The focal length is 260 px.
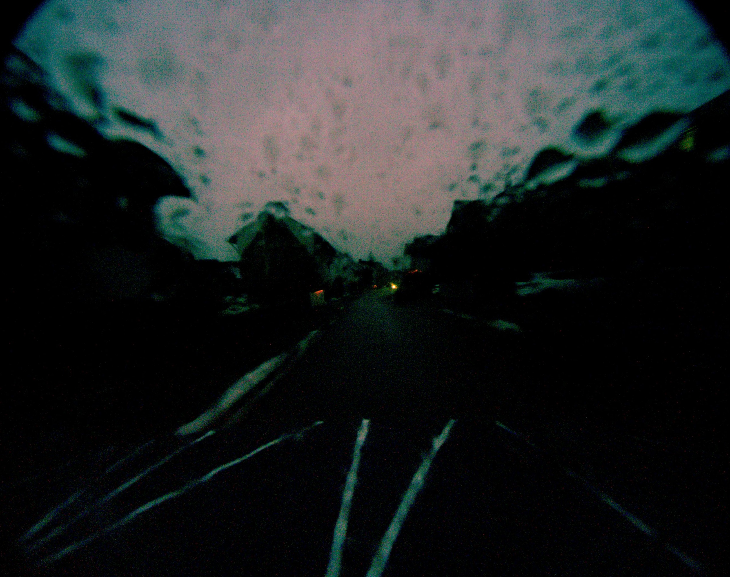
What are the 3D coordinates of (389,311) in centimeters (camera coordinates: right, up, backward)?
(157, -136, -1753)

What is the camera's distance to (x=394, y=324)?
450 inches

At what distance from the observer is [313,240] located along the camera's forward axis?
1125 inches

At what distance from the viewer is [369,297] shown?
125ft

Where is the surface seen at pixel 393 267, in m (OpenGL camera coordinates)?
(4.78, 4.22, -45.80)

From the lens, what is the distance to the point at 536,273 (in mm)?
15890

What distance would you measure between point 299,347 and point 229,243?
26284 mm

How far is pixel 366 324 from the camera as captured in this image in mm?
11636

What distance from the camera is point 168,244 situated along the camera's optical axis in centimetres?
909

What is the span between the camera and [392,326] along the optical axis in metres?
11.1

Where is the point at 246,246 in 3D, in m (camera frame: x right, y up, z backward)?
(-13.33, 5.00, -28.50)

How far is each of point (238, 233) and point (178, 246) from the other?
20830 mm

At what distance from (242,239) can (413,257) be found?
136 feet

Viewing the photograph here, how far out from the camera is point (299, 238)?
28.5 m

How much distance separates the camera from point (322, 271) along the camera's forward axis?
109 feet
